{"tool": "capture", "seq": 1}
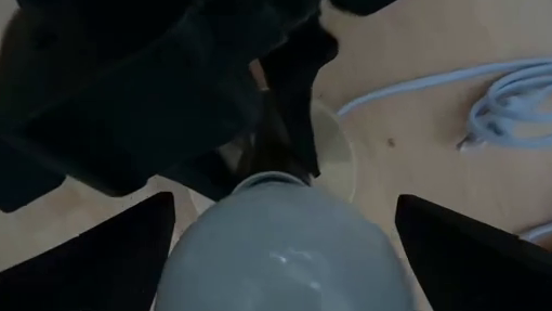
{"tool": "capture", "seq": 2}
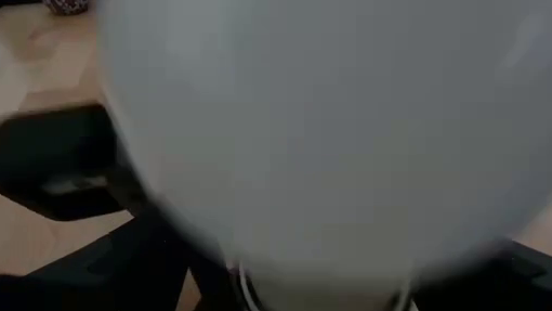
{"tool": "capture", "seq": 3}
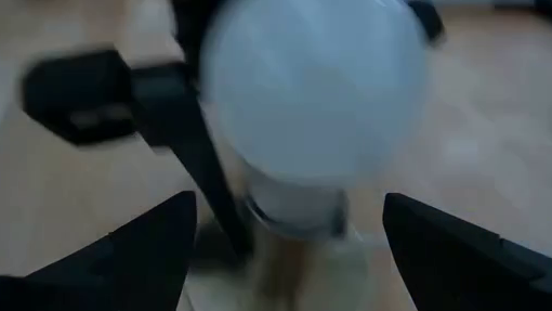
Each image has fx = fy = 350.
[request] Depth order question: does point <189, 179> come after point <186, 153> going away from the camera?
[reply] Yes
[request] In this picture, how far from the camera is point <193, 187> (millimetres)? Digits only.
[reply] 231
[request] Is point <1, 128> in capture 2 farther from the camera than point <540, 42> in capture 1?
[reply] No
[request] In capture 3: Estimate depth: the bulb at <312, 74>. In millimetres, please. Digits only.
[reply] 82
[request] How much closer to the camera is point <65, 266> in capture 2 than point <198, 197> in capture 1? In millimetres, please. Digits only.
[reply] 153
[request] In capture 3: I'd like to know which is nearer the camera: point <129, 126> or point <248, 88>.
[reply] point <248, 88>
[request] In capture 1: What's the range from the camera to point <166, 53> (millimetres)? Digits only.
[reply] 61
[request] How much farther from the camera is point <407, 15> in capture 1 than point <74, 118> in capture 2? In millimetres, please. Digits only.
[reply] 84
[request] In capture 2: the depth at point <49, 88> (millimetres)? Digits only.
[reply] 305
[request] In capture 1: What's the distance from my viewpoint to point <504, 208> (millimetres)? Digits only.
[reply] 222
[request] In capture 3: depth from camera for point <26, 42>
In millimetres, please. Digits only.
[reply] 323
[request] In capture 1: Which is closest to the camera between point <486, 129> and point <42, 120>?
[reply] point <42, 120>
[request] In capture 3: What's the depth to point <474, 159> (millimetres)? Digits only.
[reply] 277
